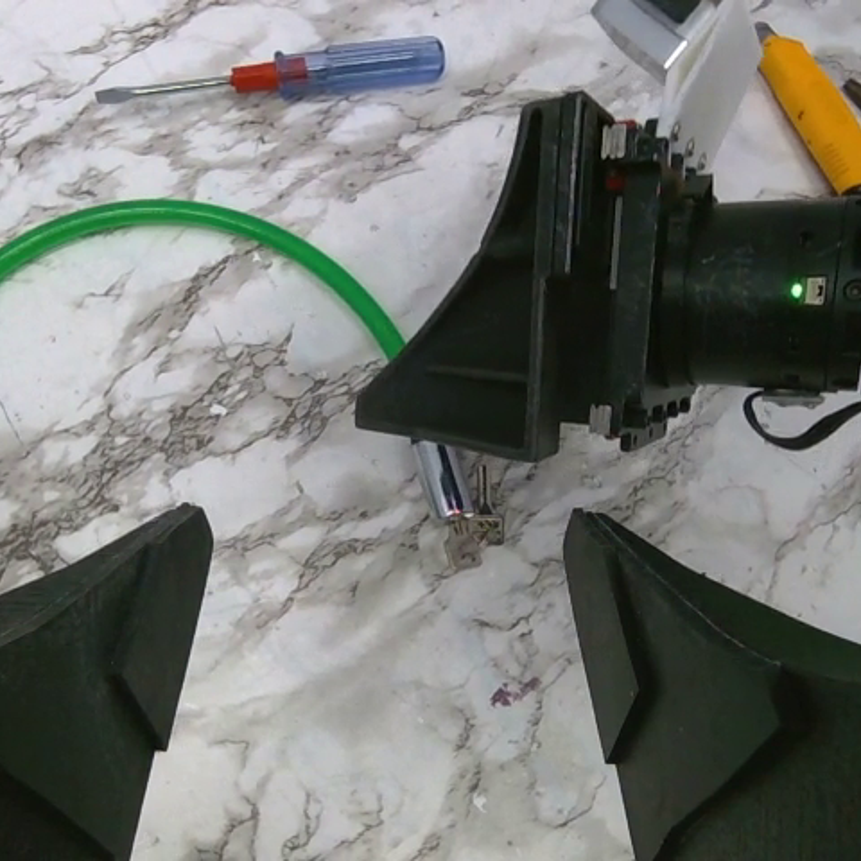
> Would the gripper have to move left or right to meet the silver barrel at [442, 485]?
right
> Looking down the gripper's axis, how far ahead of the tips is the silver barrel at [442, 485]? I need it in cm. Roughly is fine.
roughly 12 cm
